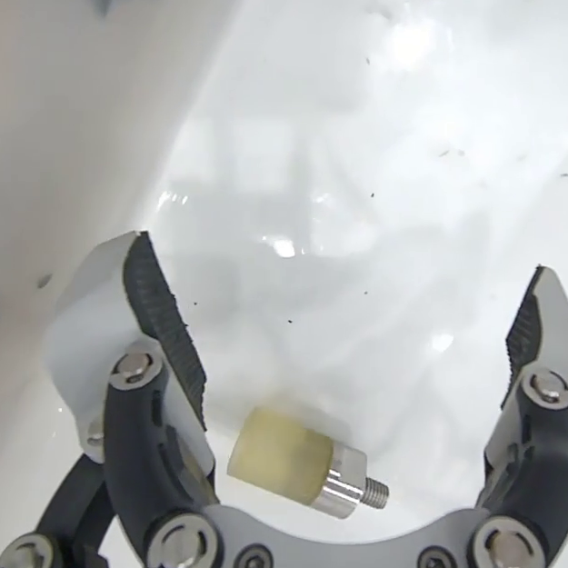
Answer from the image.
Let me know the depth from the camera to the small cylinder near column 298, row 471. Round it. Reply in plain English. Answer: The small cylinder near column 298, row 471 appears at a camera distance of 16 centimeters.
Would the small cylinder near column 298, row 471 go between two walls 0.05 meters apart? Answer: Yes
